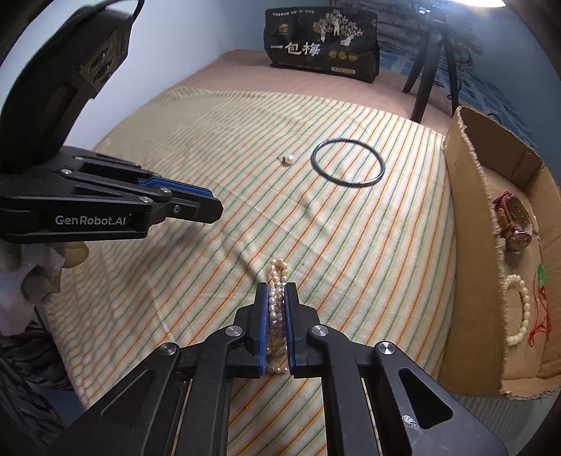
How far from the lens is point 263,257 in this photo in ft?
0.48

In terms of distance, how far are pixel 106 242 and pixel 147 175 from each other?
11.4 centimetres

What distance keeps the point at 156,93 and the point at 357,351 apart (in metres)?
0.60

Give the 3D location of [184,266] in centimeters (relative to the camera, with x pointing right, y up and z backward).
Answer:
(-7.0, -2.5, -15.2)

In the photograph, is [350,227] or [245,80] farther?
[245,80]

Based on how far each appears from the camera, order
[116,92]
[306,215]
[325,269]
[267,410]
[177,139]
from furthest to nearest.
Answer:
1. [116,92]
2. [177,139]
3. [306,215]
4. [325,269]
5. [267,410]

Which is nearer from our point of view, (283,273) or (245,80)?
(283,273)

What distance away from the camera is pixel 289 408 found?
9.5 centimetres

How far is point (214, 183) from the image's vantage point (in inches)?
7.52

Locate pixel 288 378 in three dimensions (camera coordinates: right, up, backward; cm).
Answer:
(0.7, -8.5, -10.6)

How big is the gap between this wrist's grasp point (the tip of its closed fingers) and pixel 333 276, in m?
0.04

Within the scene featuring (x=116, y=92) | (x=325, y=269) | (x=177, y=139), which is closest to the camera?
(x=325, y=269)

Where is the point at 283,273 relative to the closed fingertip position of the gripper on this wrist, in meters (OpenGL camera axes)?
(0.003, 0.011, -0.007)

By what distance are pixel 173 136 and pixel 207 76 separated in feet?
0.90

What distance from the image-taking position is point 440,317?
10.5 cm

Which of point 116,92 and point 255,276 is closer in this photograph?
point 255,276

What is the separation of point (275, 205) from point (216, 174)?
0.07 m

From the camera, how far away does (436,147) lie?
0.614ft

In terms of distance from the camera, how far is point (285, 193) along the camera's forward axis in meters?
0.17

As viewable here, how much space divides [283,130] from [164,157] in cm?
14.8

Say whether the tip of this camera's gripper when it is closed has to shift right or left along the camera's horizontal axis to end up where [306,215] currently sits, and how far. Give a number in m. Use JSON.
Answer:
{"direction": "right", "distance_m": 0.021}

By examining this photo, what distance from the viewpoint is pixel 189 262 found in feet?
0.50

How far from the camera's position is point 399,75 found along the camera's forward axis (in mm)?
325

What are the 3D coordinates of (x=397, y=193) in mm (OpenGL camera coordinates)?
(101, 33, -159)

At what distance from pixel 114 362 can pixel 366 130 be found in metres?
0.34

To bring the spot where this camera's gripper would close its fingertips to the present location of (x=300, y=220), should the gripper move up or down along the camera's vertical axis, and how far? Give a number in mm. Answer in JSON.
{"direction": "up", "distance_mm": 46}

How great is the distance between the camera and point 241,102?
276 millimetres
